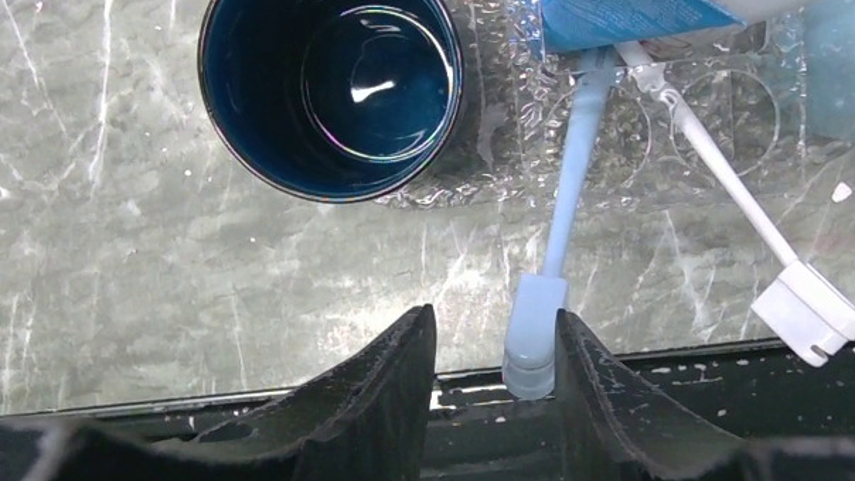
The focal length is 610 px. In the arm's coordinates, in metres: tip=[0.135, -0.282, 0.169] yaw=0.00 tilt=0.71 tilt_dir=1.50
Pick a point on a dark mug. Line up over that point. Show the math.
Dark mug: pixel (331, 50)
Spot straight below the gripper: (490, 228)
Gap right in the image ≈ -0.071 m
Gap up in the image ≈ 0.083 m
Image right, in the arm's axes = (cos(yaw), sin(yaw)) = (cos(0.00), sin(0.00)) = (1.000, 0.000)
Image up, in the arm's axes = (-sin(yaw), cos(yaw)) = (0.000, 1.000)
Move = gap right * image right + gap up * image up = -0.071 * (1.000, 0.000) + 0.083 * (0.000, 1.000) = (-0.071, 0.083) m
Target = tip + move = (0.135, -0.282) + (-0.071, 0.083) = (0.064, -0.199) m
Distance to move = sqrt((-0.071)^2 + 0.083^2) = 0.109 m
Lined up before the move (within 0.02 m)? 0.109 >= 0.02, so no
